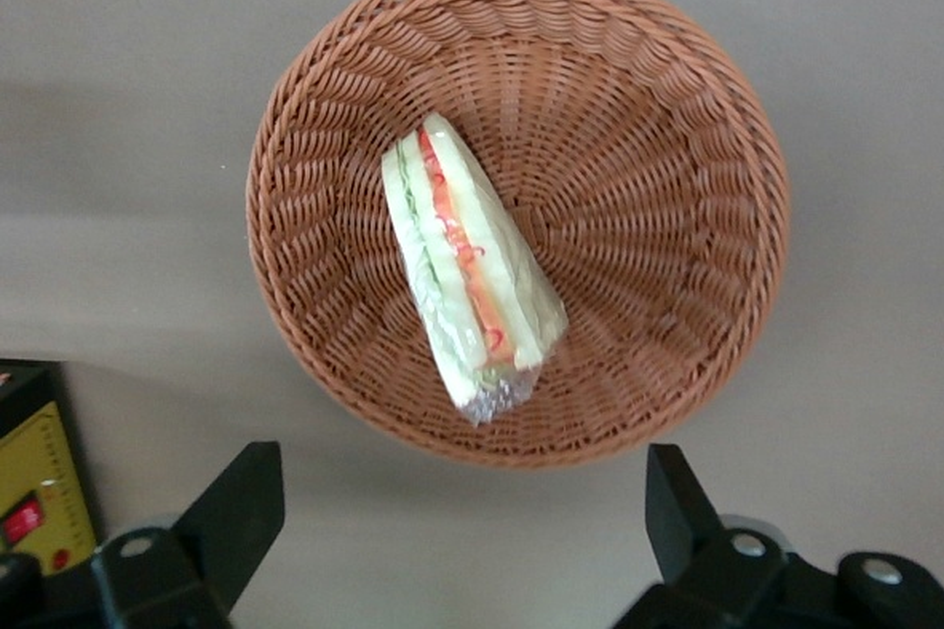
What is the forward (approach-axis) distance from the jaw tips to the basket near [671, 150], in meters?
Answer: 0.206 meters
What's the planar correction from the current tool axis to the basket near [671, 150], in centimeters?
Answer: right 10.3 centimeters, then up 7.8 centimeters
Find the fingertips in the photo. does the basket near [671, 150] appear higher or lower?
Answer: higher
